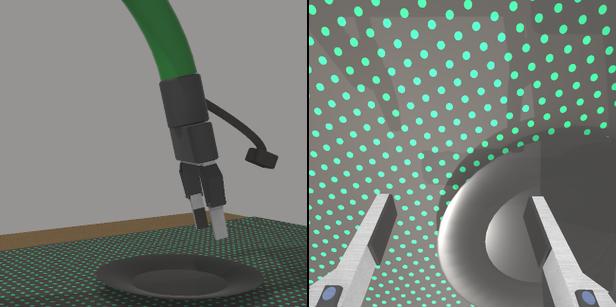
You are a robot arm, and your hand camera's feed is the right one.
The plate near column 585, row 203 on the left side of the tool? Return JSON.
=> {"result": false}
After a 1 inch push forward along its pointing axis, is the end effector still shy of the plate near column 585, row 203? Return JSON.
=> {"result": true}
